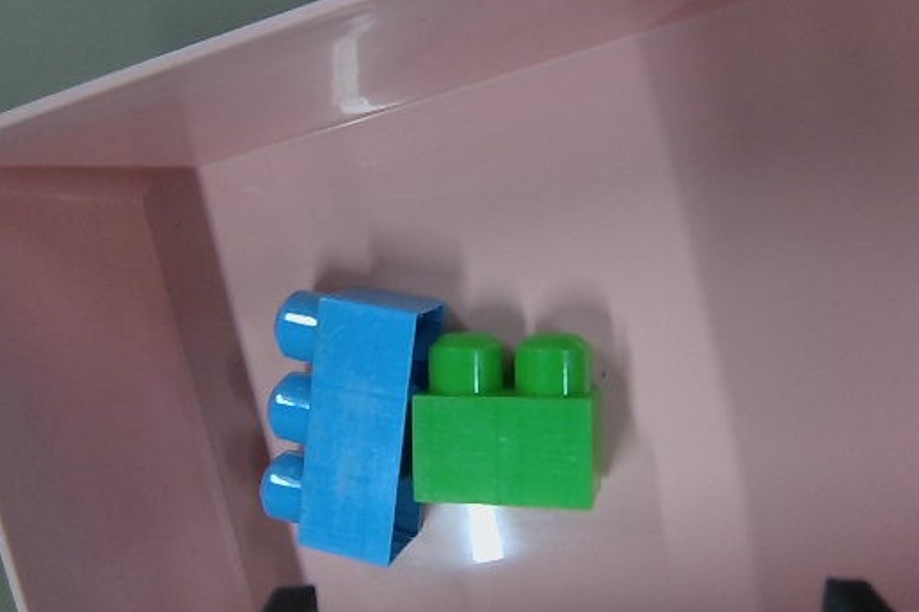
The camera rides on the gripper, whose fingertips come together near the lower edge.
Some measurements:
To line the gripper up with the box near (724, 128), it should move 0.064 meters right and 0.103 meters up.
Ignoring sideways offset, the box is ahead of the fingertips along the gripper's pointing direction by 0.141 meters.
